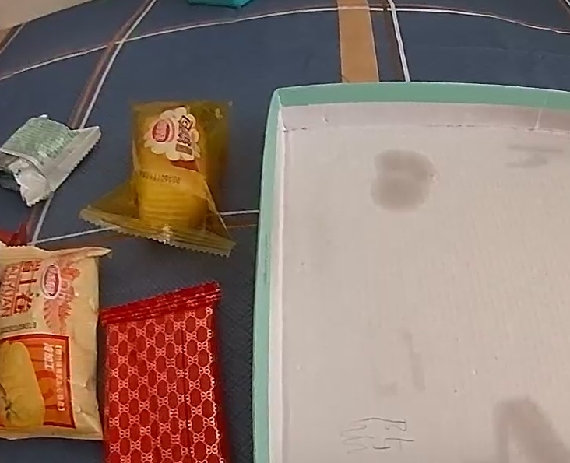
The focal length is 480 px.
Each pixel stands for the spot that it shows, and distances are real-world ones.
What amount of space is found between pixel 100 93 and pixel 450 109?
0.264m

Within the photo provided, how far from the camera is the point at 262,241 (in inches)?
8.15

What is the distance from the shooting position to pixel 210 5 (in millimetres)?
441

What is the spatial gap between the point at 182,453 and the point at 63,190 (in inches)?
7.91

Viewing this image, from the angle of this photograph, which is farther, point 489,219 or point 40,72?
point 40,72

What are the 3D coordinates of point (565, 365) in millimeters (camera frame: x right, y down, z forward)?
(126, 55, 182)

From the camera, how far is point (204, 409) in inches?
7.20

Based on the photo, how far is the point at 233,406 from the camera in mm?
193

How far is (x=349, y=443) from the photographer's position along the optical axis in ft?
0.575

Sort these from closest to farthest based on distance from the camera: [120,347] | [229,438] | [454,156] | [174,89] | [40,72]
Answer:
[229,438] → [120,347] → [454,156] → [174,89] → [40,72]

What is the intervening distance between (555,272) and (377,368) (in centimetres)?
10.6

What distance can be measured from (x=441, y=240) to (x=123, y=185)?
6.29 inches

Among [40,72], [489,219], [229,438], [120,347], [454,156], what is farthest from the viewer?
[40,72]

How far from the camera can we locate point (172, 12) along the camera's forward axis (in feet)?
1.443

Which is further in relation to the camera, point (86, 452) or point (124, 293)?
point (124, 293)

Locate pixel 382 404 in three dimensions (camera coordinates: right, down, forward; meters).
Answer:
(0.040, 0.070, 0.184)

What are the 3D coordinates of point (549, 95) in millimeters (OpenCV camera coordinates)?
(162, -94, 263)

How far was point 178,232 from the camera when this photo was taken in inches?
9.05

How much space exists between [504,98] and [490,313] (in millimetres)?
145

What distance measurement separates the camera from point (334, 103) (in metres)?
0.280

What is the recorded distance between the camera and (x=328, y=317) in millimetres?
212

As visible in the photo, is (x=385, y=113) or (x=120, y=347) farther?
(x=385, y=113)

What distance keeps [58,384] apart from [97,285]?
58 mm
